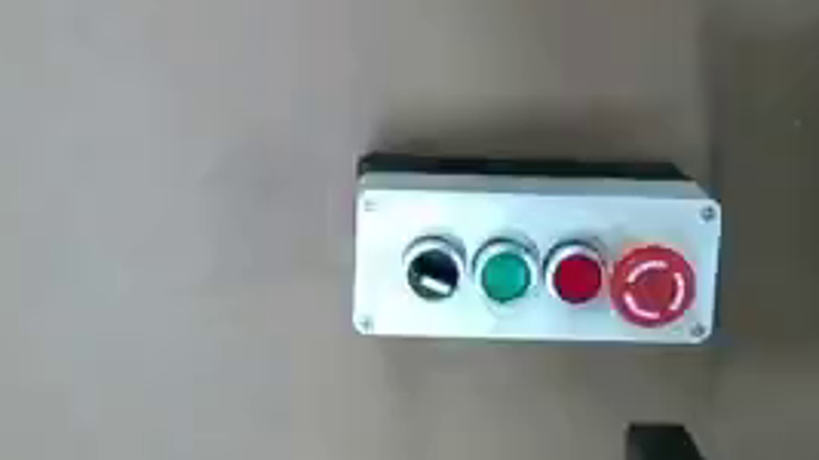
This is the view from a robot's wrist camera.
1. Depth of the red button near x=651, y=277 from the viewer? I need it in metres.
Approx. 0.539 m
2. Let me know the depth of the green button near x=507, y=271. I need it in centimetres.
Approx. 54.8 cm
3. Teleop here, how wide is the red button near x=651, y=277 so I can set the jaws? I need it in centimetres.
Approx. 3.6 cm
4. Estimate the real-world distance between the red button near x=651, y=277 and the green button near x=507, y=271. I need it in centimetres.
Approx. 6.5 cm
